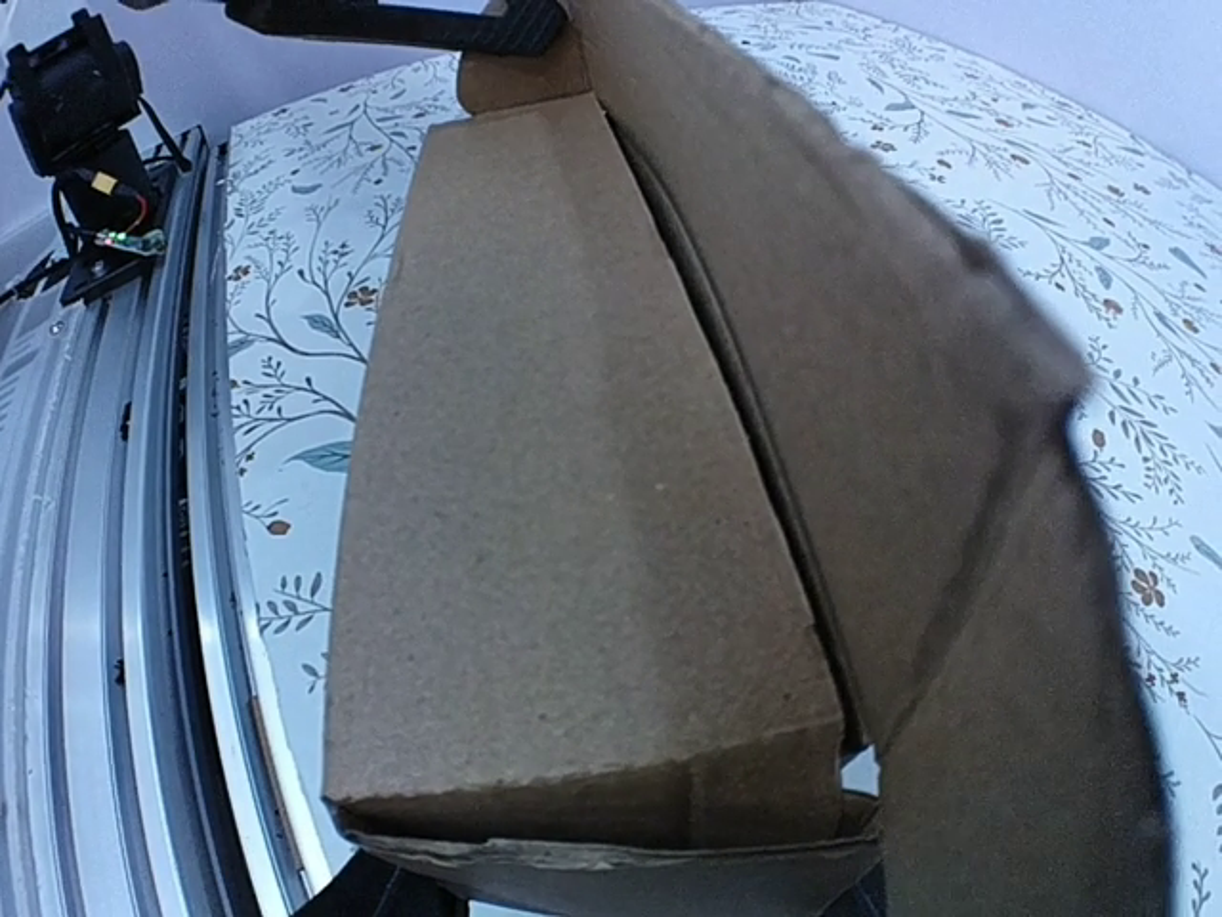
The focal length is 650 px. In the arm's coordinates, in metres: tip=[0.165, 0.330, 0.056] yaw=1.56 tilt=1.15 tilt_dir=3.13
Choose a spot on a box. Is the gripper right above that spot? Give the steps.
Box: at (718, 507)
Going straight down, the gripper lands at: (621, 789)
Gap right in the picture: about 0.011 m
Gap up in the picture: about 0.020 m
Picture right, in the arm's axes = (cos(yaw), sin(yaw)) = (cos(1.56), sin(1.56)) = (0.011, 1.000)
Picture up, in the arm's axes = (-sin(yaw), cos(yaw)) = (-1.000, 0.011)
Move = gap right * picture right + gap up * picture up = 0.011 * (0.011, 1.000) + 0.020 * (-1.000, 0.011) = (-0.020, 0.011) m
Target = tip + move = (0.165, 0.330) + (-0.020, 0.011) = (0.145, 0.341) m
Distance to move = sqrt((-0.020)^2 + 0.011^2) = 0.023 m
Lined up (within 0.02 m)? 0.023 >= 0.02, so no
